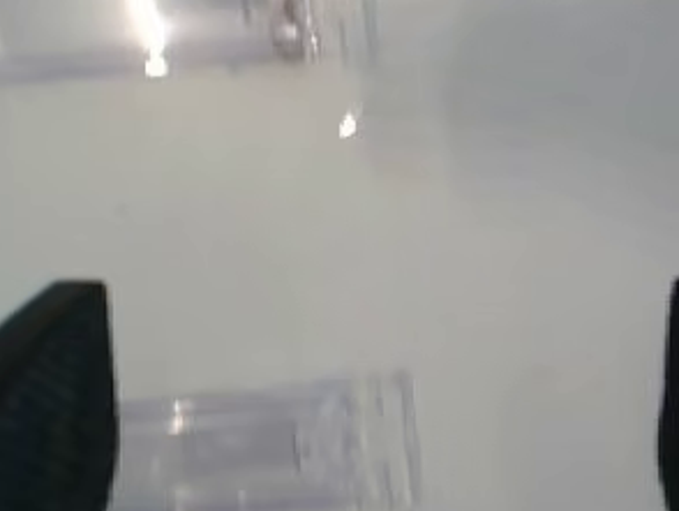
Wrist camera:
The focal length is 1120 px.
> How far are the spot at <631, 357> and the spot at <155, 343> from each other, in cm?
Roughly 12.6 centimeters in a straight line.
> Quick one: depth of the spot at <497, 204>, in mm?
Around 291 millimeters.
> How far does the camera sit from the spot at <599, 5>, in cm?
27.4 centimeters, roughly.
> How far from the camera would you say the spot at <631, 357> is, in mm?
Around 300 millimeters.
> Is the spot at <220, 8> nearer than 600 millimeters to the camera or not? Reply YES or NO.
YES.
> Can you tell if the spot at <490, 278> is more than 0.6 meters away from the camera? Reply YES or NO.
NO.
